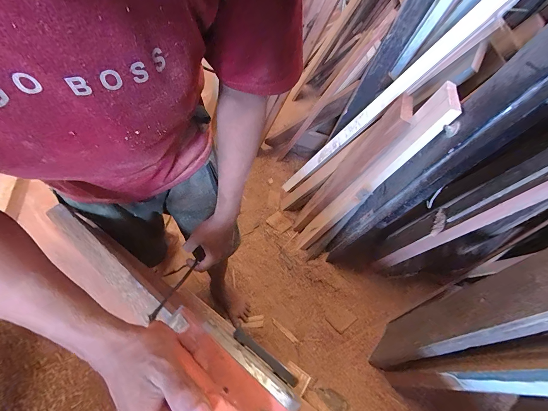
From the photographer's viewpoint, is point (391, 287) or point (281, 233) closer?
point (391, 287)

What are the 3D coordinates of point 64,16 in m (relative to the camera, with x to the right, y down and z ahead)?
(-0.124, -0.112, 0.157)

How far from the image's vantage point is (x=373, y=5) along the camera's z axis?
4.993 ft

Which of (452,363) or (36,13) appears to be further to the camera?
(452,363)

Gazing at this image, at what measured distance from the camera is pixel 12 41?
0.161 meters

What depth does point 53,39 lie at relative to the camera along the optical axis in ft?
0.545

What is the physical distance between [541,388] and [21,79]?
737 millimetres

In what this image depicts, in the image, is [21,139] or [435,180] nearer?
[21,139]

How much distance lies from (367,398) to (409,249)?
496 millimetres

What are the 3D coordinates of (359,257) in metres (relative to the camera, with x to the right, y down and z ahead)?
(0.387, 0.236, 1.204)

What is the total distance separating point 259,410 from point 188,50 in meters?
0.348

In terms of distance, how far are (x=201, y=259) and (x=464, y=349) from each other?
1.893 feet

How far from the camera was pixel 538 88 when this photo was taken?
1.375 ft

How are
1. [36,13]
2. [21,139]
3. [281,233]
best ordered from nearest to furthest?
[36,13], [21,139], [281,233]

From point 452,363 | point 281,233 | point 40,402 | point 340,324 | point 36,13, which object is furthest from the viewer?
point 281,233

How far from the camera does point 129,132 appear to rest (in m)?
0.270

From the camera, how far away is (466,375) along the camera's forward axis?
54.2cm

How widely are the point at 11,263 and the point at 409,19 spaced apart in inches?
42.97

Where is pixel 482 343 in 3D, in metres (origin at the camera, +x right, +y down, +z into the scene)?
(0.403, 0.266, 0.514)

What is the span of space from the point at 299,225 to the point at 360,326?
50.8 centimetres

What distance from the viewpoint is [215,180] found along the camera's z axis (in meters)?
0.605

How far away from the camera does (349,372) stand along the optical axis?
90.9 centimetres

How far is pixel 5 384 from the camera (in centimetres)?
70.8
